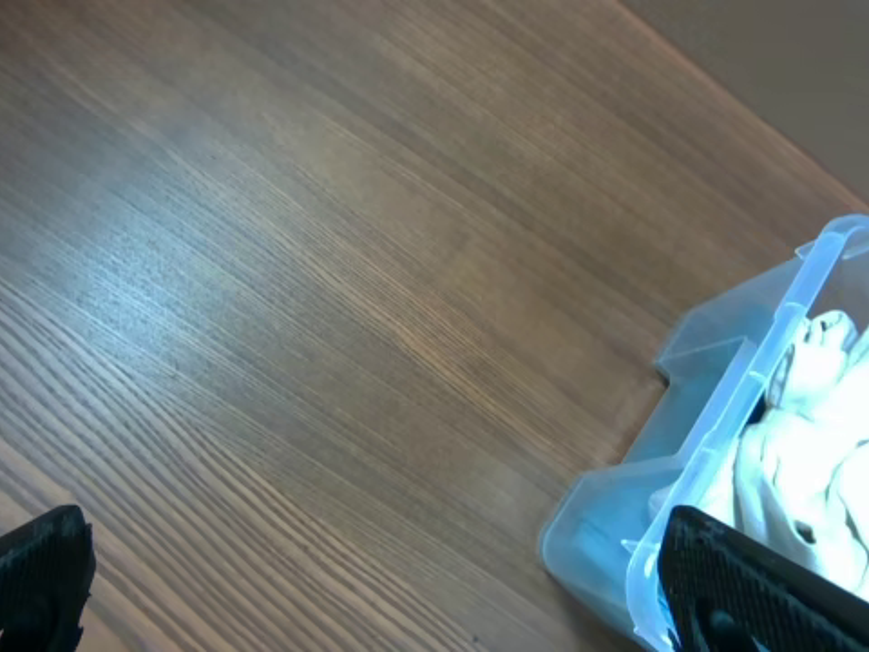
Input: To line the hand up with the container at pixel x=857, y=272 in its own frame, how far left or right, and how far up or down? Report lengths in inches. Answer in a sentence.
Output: The alignment correction needed for the container at pixel x=857, y=272 in the gripper frame is 11.3 inches to the right and 2.1 inches down.
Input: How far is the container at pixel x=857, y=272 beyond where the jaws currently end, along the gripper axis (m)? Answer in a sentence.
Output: Moving straight along its axis, the tool tip reaches the level of the container at pixel x=857, y=272 after 0.260 meters.
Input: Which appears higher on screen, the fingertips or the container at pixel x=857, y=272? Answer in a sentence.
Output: The container at pixel x=857, y=272 is higher in the picture.
